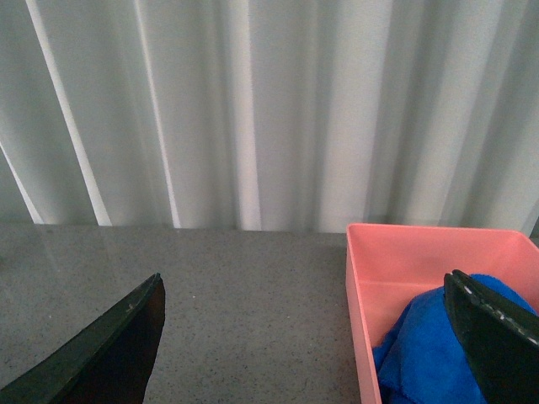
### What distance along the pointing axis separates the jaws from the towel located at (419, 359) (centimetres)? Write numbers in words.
Thirteen centimetres.

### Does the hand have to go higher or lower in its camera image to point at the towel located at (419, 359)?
Down.

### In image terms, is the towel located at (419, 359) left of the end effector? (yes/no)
No.

